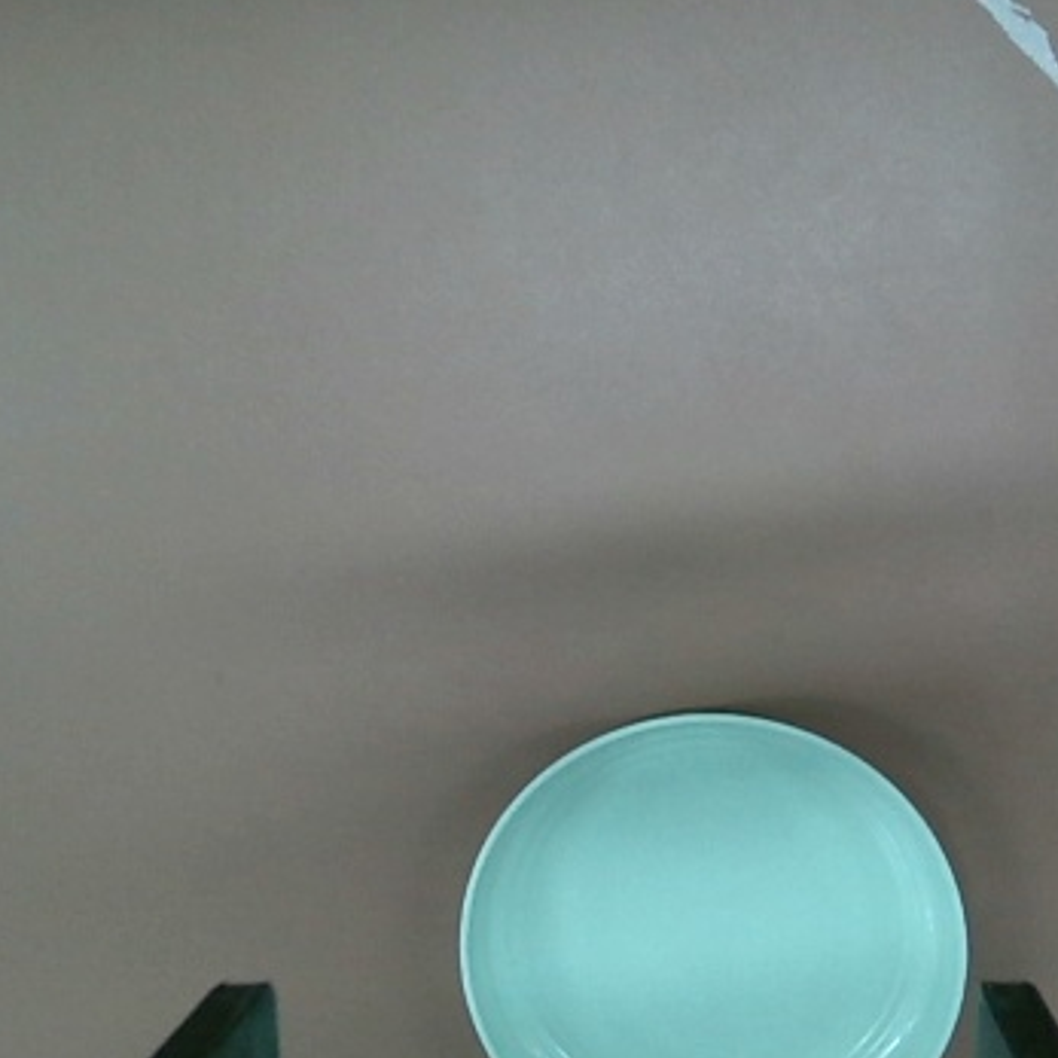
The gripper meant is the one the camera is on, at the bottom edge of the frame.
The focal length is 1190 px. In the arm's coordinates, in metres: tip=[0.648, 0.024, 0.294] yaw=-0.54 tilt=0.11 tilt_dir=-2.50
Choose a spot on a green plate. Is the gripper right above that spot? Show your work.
Green plate: pixel (711, 943)
Going straight down, the gripper lands at: (709, 580)
Offset right in the picture ≈ -0.001 m
Offset up in the picture ≈ -0.148 m
Picture right, in the arm's axes = (cos(yaw), sin(yaw)) = (cos(-0.54), sin(-0.54)) = (0.858, -0.514)
Picture up, in the arm's axes = (-sin(yaw), cos(yaw)) = (0.514, 0.858)
Move = offset right * picture right + offset up * picture up = -0.001 * (0.858, -0.514) + (-0.148) * (0.514, 0.858) = (-0.077, -0.126) m
Target = tip + move = (0.648, 0.024) + (-0.077, -0.126) = (0.571, -0.102) m
Length of the move = sqrt((-0.077)^2 + (-0.126)^2) = 0.148 m
Lined up (within 0.02 m)? 0.148 >= 0.02, so no
